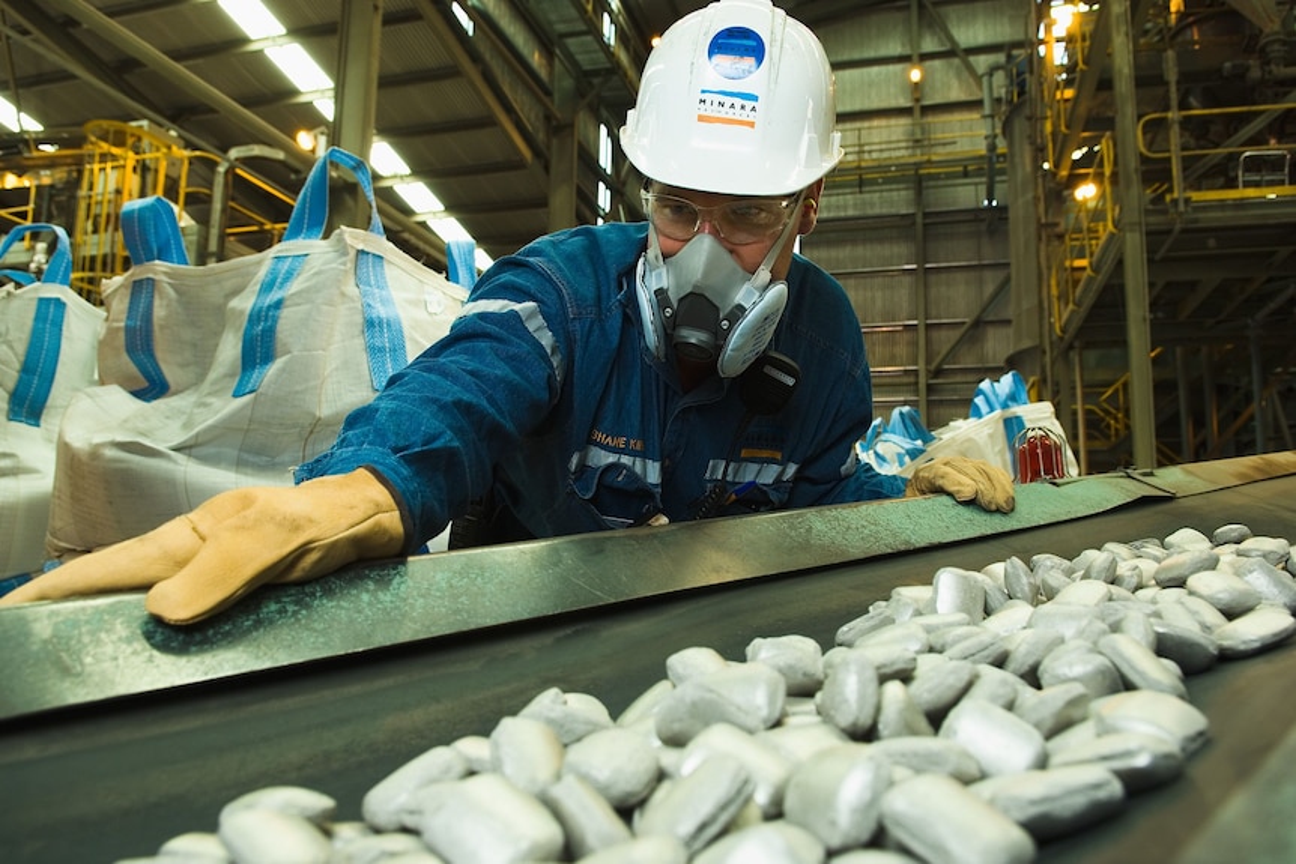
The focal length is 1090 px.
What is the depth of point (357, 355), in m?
1.28
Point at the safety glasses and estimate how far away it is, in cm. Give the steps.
Pixel: (720, 217)
Edges: (648, 215), (790, 218)
Apparent size = sqrt((790 - 648)^2 + (218 - 215)^2) = 142 px
True size ≈ 13.8 cm
Distance = focal length * true size / apparent size = 1090 * 13.8 / 142 = 105.9 cm
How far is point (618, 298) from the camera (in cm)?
112.7
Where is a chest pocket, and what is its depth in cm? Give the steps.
Pixel: (617, 492)
Edges: (572, 475), (660, 507)
Apparent size = sqrt((660 - 572)^2 + (507 - 475)^2) = 94 px
True size ≈ 9.9 cm
Distance = focal length * true size / apparent size = 1090 * 9.9 / 94 = 114.8 cm
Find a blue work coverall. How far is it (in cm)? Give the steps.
Pixel: (608, 407)
Edges: (301, 466), (869, 398)
Apparent size = sqrt((869 - 301)^2 + (466 - 398)^2) = 572 px
True size ≈ 59.3 cm
Distance = focal length * true size / apparent size = 1090 * 59.3 / 572 = 113.0 cm
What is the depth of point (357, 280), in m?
1.32
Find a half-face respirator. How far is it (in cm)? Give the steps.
Pixel: (710, 301)
Edges: (639, 301), (787, 302)
Apparent size = sqrt((787 - 639)^2 + (302 - 301)^2) = 148 px
True size ≈ 14.1 cm
Distance = focal length * true size / apparent size = 1090 * 14.1 / 148 = 103.8 cm
